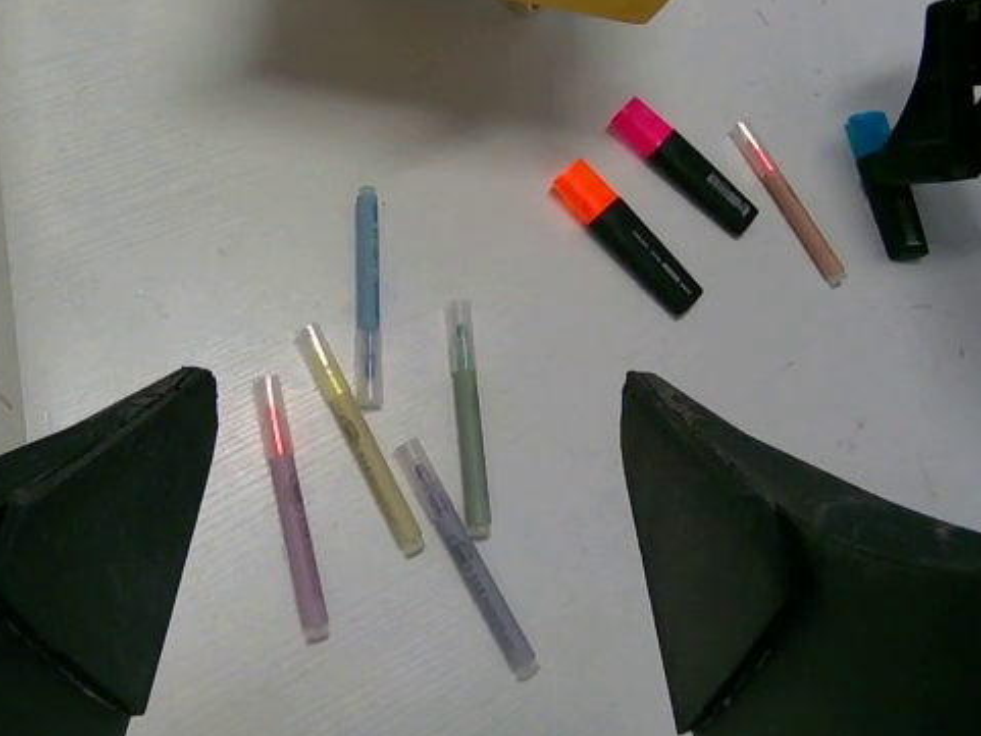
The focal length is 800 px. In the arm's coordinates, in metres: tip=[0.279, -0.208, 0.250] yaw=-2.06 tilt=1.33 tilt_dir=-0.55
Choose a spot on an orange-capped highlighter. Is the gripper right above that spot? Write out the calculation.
Orange-capped highlighter: pixel (596, 206)
Spot straight below the gripper: (294, 549)
Error right in the picture ≈ 0.152 m
Error up in the picture ≈ 0.192 m
Picture right, in the arm's axes = (cos(yaw), sin(yaw)) = (cos(-2.06), sin(-2.06)) = (-0.470, -0.883)
Picture up, in the arm's axes = (-sin(yaw), cos(yaw)) = (0.883, -0.470)
Move = error right × picture right + error up × picture up = 0.152 × (-0.470, -0.883) + 0.192 × (0.883, -0.470) = (0.098, -0.224) m
New position = tip + move = (0.279, -0.208) + (0.098, -0.224) = (0.377, -0.432) m
Length of the move = √(0.098² + (-0.224)²) = 0.244 m
Lined up (within 0.02 m)? 0.244 ≥ 0.02, so no
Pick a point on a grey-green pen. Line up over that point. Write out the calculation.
Grey-green pen: pixel (461, 310)
Spot straight below the gripper: (294, 549)
Error right in the picture ≈ 0.076 m
Error up in the picture ≈ 0.123 m
Picture right, in the arm's axes = (cos(yaw), sin(yaw)) = (cos(-2.06), sin(-2.06)) = (-0.470, -0.883)
Picture up, in the arm's axes = (-sin(yaw), cos(yaw)) = (0.883, -0.470)
Move = error right × picture right + error up × picture up = 0.076 × (-0.470, -0.883) + 0.123 × (0.883, -0.470) = (0.073, -0.125) m
New position = tip + move = (0.279, -0.208) + (0.073, -0.125) = (0.352, -0.333) m
Length of the move = √(0.073² + (-0.125)²) = 0.145 m
Lined up before moving (within 0.02 m)? 0.145 ≥ 0.02, so no
